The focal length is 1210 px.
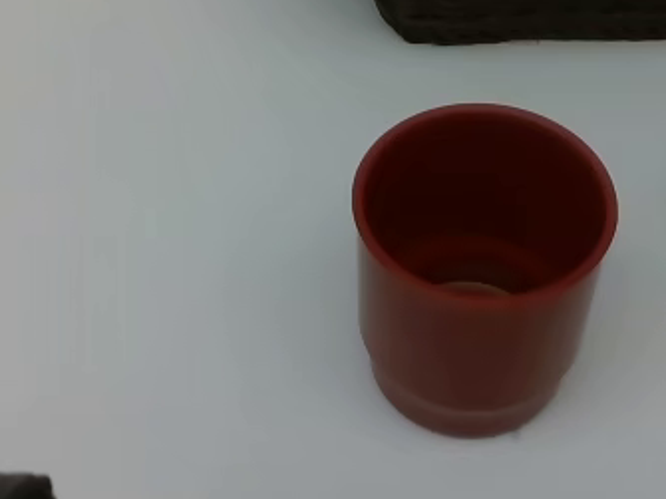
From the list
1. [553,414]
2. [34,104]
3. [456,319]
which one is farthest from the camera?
[34,104]

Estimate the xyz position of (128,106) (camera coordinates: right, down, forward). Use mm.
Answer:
(-85, -60, 506)

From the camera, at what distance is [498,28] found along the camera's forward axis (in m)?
0.521

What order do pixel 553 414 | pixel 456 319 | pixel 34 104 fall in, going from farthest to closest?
pixel 34 104 > pixel 553 414 > pixel 456 319

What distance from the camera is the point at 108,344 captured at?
0.434 metres

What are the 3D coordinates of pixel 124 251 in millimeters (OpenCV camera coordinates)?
(-78, 1, 459)

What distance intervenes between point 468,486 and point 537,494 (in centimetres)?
2.3

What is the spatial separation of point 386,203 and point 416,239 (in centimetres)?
3.7

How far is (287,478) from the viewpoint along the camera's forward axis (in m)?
0.404

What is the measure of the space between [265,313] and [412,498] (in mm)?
88

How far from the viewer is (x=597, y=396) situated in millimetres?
421

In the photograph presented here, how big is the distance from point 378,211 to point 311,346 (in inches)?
2.83

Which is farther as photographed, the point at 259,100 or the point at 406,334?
the point at 259,100

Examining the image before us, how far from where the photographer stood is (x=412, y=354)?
0.377 m

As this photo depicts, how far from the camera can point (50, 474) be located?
1.335ft

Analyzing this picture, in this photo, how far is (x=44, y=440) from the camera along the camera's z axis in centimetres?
41.3

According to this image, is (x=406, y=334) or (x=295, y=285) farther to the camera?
(x=295, y=285)

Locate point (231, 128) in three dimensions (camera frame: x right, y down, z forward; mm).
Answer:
(-42, -50, 498)

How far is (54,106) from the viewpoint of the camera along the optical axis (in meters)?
0.506

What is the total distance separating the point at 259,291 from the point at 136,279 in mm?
46

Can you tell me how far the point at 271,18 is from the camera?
54.1 cm

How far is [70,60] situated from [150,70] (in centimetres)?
3.4
